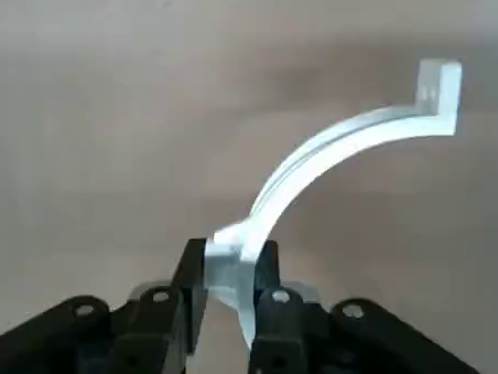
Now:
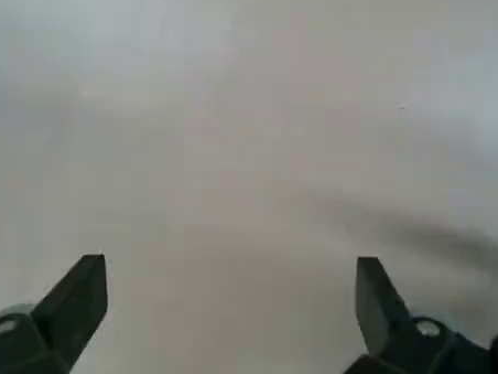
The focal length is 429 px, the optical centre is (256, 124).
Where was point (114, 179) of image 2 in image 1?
[188, 210]
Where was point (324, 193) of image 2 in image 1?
out of view
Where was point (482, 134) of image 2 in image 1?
out of view
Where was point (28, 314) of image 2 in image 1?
on the gripper
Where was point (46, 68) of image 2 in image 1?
out of view
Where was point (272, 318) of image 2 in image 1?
out of view
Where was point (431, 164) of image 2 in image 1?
out of view
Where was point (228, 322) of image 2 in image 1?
out of view
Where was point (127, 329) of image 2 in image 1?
out of view
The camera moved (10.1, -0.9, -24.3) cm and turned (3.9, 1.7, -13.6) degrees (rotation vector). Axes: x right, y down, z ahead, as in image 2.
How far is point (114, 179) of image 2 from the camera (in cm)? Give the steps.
Same point in image 1: (188, 210)
Lens distortion: small
Corrected for the turn = (188, 210) rotated by (-3.9, -1.7, 13.6) degrees = (152, 221)
Shift in y = 221 - 179 = 42 px
Pixels from centre = 221 - 124 = 97 px
Depth = (focal length · move down - pixels from centre · move ahead) / shift = (429 · (-0.9) - 97 · (-24.3)) / 42 = (-386.1 - (-2357.1)) / 42 = 1971 / 42 = 46.9 cm
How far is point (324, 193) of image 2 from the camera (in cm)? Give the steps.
Same point in image 1: out of view, so can't triangulate
Depth ≈ 45.0 cm
